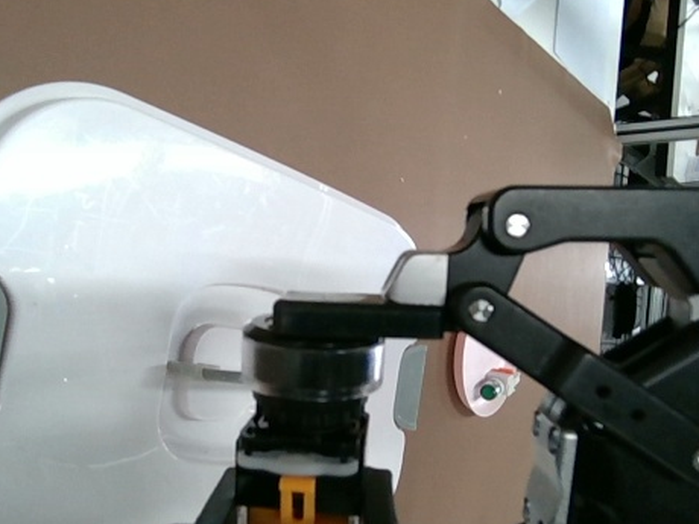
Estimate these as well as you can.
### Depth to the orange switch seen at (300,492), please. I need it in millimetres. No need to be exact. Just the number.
124

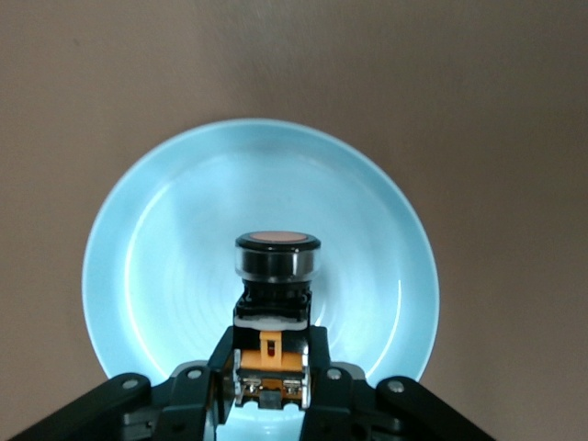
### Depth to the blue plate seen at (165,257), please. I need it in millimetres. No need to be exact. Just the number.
198

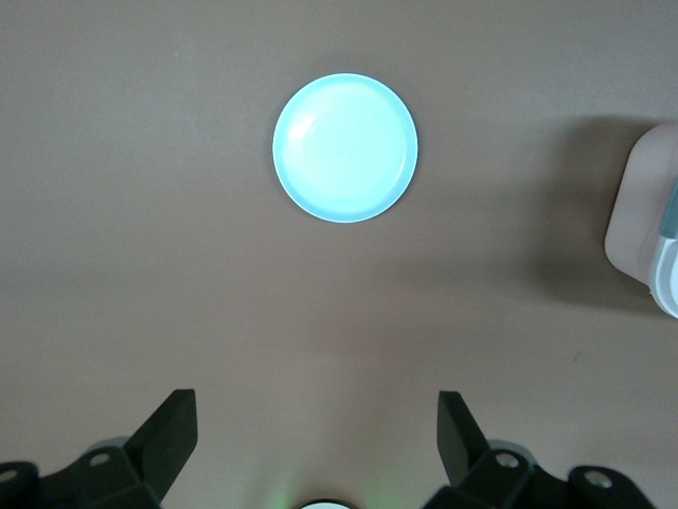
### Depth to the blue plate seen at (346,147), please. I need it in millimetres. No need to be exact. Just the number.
536

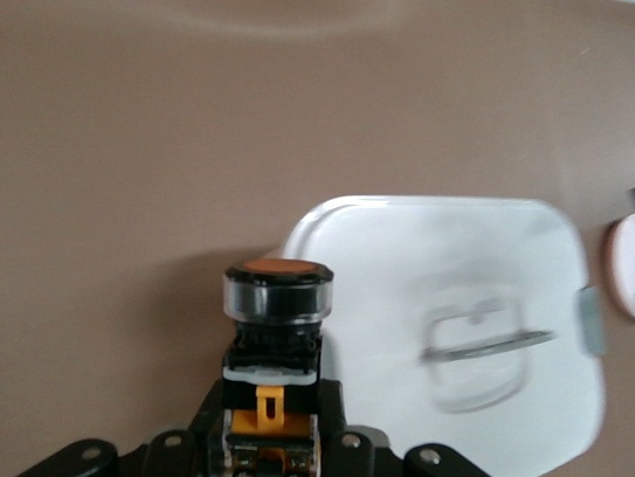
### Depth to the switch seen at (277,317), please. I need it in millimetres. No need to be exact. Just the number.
132

